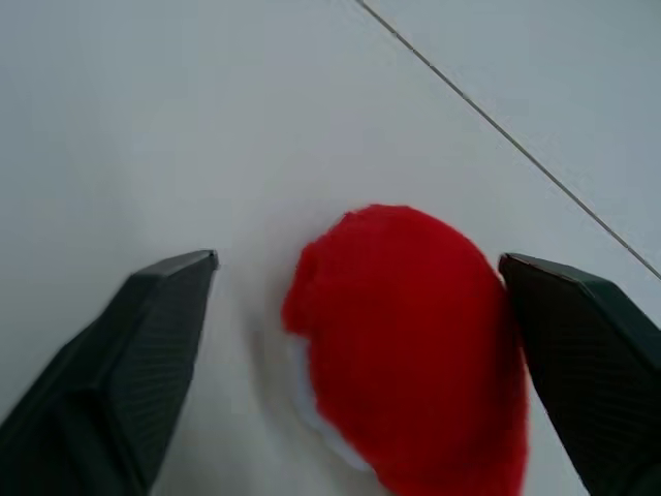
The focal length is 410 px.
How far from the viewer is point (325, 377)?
0.264 feet

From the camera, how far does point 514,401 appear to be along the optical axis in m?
0.086

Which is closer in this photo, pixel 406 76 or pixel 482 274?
pixel 482 274

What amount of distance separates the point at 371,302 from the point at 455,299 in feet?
0.059

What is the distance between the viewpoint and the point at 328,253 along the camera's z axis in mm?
92

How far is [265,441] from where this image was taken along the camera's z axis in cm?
9.8

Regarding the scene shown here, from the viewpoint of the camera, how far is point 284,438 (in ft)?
0.328

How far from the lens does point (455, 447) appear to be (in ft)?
0.247

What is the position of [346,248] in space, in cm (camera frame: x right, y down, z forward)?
(0.5, 0.1, 9.1)

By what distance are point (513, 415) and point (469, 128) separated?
0.131 meters

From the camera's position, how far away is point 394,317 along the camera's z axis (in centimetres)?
7.7

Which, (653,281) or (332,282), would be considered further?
(653,281)

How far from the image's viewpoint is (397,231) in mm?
92

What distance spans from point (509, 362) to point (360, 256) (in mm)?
39

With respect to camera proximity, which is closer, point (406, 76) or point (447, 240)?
point (447, 240)

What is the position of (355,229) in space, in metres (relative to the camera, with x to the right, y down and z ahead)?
(0.007, -0.003, 0.095)
